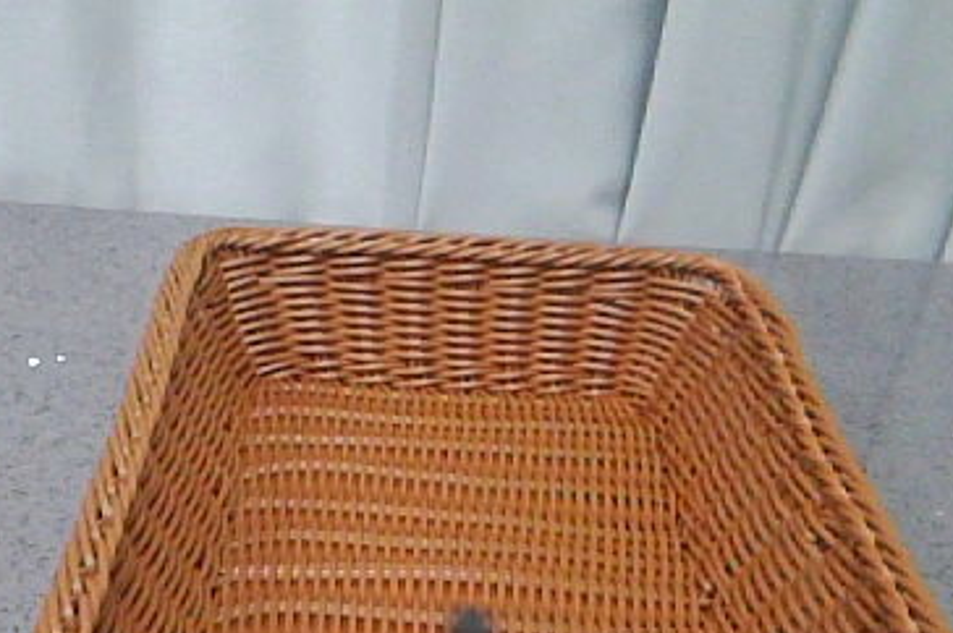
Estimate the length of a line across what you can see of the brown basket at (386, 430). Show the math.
Real size ≈ 24.2 cm
Edge pixels: (57, 583), (923, 587)
Size in pixels = √((923 − 57)² + (587 − 583)²) = 866 px
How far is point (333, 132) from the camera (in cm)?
70.1
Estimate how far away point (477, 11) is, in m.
0.657
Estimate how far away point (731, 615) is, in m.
0.425
